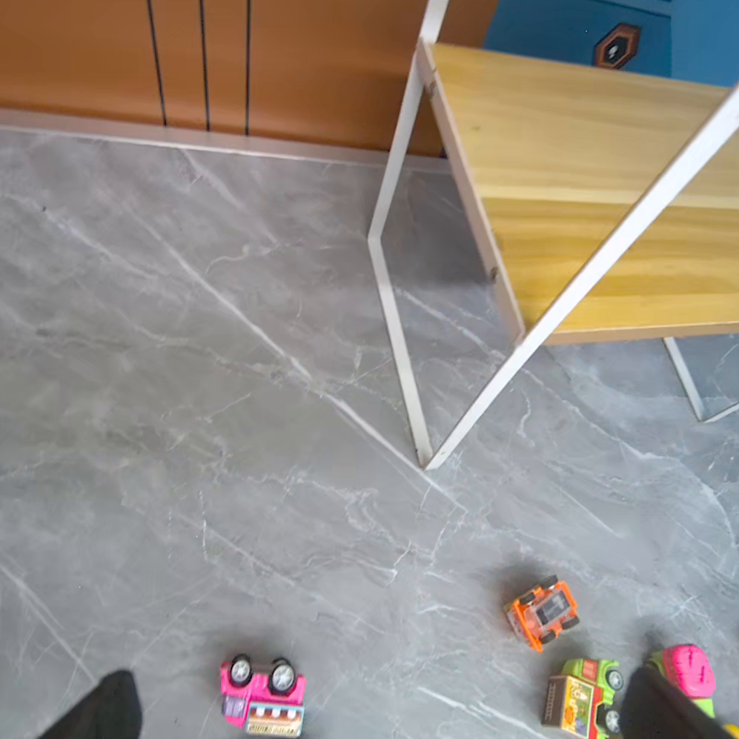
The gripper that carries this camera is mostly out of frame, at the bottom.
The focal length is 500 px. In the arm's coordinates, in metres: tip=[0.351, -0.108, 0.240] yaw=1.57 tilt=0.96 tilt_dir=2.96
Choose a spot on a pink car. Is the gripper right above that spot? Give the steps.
Pink car: pixel (262, 707)
Going straight down, the gripper lands at: (285, 691)
Offset right in the image ~ -0.011 m
Offset up in the image ~ -0.006 m
Image right, in the arm's axes = (cos(yaw), sin(yaw)) = (cos(1.57), sin(1.57)) = (0.001, 1.000)
Image up, in the arm's axes = (-sin(yaw), cos(yaw)) = (-1.000, 0.001)
Move = offset right * image right + offset up * image up = -0.011 * (0.001, 1.000) + (-0.006) * (-1.000, 0.001) = (0.006, -0.011) m
New position = tip + move = (0.351, -0.108) + (0.006, -0.011) = (0.357, -0.119) m
Length of the move = sqrt(0.006**2 + (-0.011)**2) = 0.013 m
Lined up (within 0.02 m)? 0.013 < 0.02, so yes
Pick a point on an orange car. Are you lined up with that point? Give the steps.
Orange car: pixel (544, 611)
Going straight down, the gripper lands at: (285, 691)
Offset right in the image ~ 0.160 m
Offset up in the image ~ 0.041 m
Image right, in the arm's axes = (cos(yaw), sin(yaw)) = (cos(1.57), sin(1.57)) = (0.001, 1.000)
Image up, in the arm's axes = (-sin(yaw), cos(yaw)) = (-1.000, 0.001)
Move = offset right * image right + offset up * image up = 0.160 * (0.001, 1.000) + 0.041 * (-1.000, 0.001) = (-0.041, 0.160) m
New position = tip + move = (0.351, -0.108) + (-0.041, 0.160) = (0.310, 0.052) m
Length of the move = sqrt((-0.041)**2 + 0.160**2) = 0.165 m
Lined up (within 0.02 m)? 0.165 >= 0.02, so no
